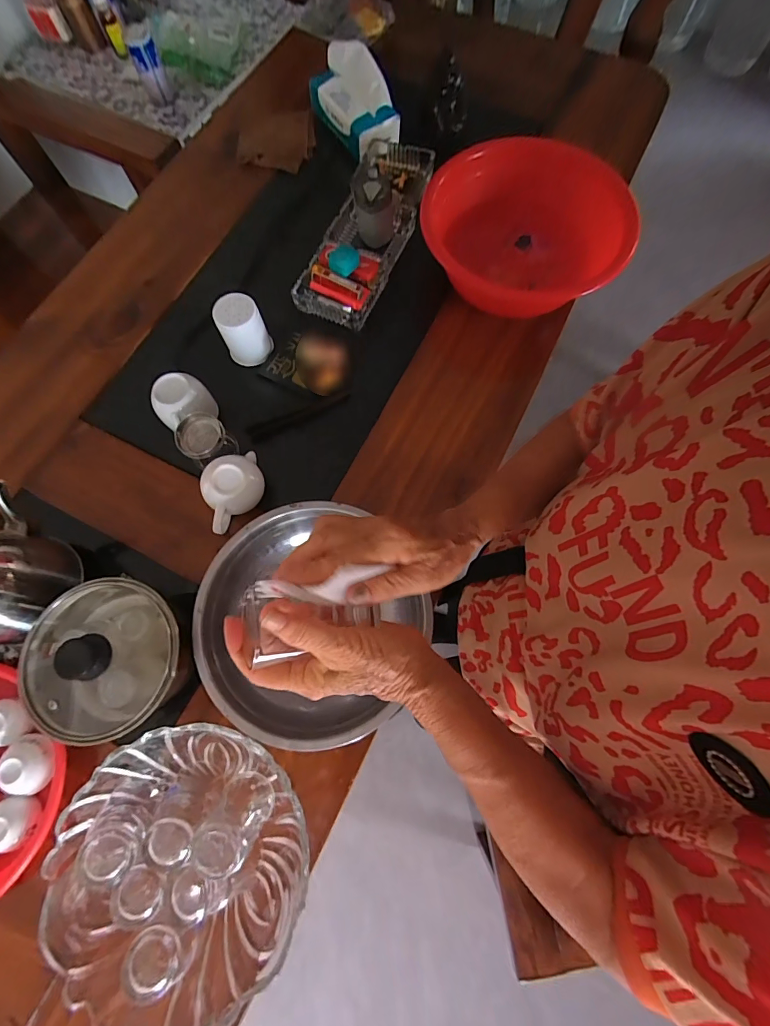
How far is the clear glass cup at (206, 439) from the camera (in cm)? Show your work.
Endpoints: (186, 416), (218, 458)
True span ≈ 7.1 cm
Span in pixels = √((218 - 186)² + (458 - 416)²) = 53 px
Focal length ≈ 410 px
Distance = focal length · true span / span in pixels = 410 · 7.1 / 53 = 54.9 cm
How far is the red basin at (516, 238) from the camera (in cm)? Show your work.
Endpoints: (420, 227), (639, 227)
True span ≈ 33.8 cm
Span in pixels = 639 - 420 = 219 px
Distance = focal length · true span / span in pixels = 410 · 33.8 / 219 = 63.3 cm
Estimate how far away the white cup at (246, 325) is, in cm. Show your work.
Endpoints: (225, 294), (261, 365)
True span ≈ 11.8 cm
Span in pixels = √((261 - 225)² + (365 - 294)²) = 80 px
Distance = focal length · true span / span in pixels = 410 · 11.8 / 80 = 60.5 cm
